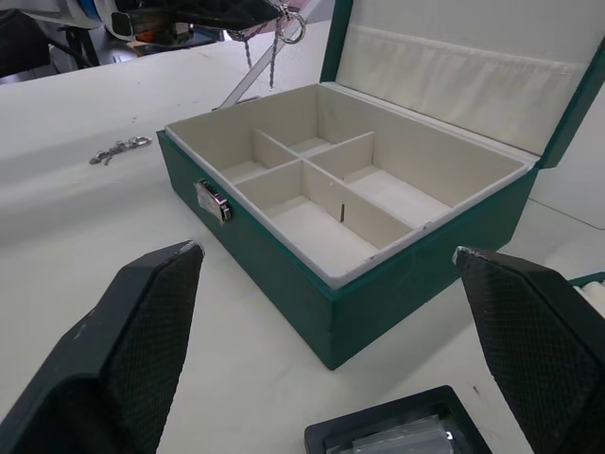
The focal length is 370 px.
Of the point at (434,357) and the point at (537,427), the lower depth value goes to the point at (537,427).
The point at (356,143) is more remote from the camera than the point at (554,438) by 25.4 cm.
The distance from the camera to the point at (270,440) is 16.7 cm.
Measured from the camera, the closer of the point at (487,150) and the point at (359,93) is the point at (487,150).
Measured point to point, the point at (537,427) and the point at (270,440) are 12.8 cm apart.
